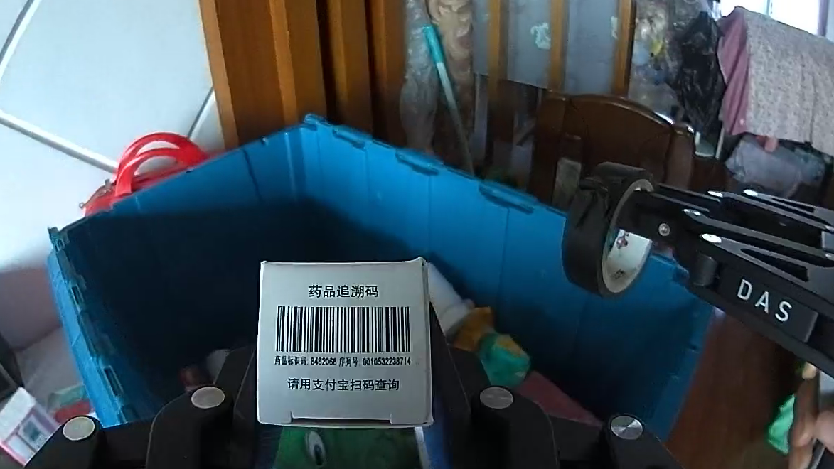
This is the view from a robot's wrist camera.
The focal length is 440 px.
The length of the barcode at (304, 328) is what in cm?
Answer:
2.3 cm
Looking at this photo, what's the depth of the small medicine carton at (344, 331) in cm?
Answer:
7.3 cm
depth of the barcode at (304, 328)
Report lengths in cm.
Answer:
7.3 cm
